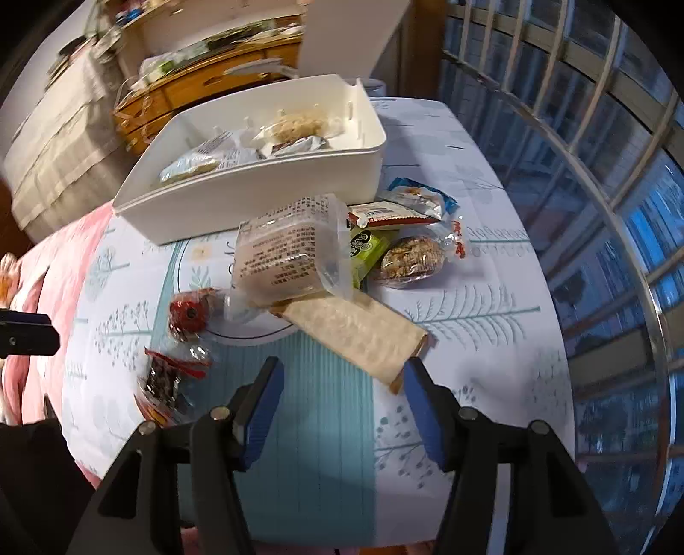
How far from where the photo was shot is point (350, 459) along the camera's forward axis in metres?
0.17

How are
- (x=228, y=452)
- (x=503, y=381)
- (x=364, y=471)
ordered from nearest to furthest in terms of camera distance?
(x=228, y=452)
(x=364, y=471)
(x=503, y=381)

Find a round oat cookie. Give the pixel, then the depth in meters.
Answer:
(411,258), 0.210 meters

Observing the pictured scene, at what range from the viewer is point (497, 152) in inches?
38.82

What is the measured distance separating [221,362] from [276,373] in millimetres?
137

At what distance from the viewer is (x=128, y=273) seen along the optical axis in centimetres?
26.6

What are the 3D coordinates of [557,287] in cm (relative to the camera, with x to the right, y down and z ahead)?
(38.5, -1.0, 35.2)

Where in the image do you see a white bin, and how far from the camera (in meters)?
(257, 197), 0.232 meters

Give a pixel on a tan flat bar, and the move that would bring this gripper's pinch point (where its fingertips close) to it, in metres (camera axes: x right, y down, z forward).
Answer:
(355,333), offset (0.009, -0.005, 0.072)

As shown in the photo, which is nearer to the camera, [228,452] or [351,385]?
[228,452]

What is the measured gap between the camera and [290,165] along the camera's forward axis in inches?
7.90

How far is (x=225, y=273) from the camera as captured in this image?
9.96 inches

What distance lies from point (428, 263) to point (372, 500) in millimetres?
198

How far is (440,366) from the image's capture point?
0.20m

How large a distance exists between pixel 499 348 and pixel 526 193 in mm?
1407

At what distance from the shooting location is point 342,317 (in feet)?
0.68

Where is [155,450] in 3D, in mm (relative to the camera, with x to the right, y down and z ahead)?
(-56, 47, 53)

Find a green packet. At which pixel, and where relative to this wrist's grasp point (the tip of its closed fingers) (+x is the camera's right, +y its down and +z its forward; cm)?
[366,248], offset (1.9, -7.5, 9.4)

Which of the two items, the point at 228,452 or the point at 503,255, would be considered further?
the point at 503,255

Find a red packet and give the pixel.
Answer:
[188, 314]

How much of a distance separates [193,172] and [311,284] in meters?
0.23

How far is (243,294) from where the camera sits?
207 millimetres

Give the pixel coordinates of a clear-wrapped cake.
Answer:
[287,252]
